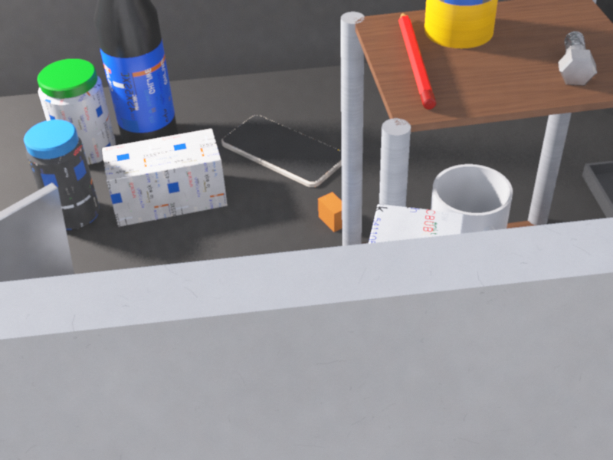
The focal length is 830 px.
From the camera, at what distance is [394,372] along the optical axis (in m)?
0.23

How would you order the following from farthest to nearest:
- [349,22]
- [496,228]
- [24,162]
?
[24,162], [496,228], [349,22]

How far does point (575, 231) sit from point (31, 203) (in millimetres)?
587

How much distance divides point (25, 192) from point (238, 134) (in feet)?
0.93

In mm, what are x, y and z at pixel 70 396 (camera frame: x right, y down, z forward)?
(-63, 45, 222)

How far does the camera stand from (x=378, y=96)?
117.9 cm

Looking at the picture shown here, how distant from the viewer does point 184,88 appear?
121.1cm

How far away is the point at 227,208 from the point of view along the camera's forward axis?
1.01m

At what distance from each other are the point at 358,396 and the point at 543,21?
0.59m

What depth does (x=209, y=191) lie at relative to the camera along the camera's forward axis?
994mm

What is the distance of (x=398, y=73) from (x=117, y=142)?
21.62 inches

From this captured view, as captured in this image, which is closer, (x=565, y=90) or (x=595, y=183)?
(x=565, y=90)

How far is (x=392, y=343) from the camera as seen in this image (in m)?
0.22

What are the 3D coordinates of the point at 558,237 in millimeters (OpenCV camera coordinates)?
(68, 2, 223)

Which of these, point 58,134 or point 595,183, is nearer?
point 58,134

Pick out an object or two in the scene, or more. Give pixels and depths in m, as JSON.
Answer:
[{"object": "pencil", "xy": [417, 63], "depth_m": 0.676}, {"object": "jar", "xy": [78, 103], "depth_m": 1.015}, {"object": "box", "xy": [165, 177], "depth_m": 0.963}]

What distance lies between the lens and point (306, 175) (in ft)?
3.41

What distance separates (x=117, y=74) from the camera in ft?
3.32
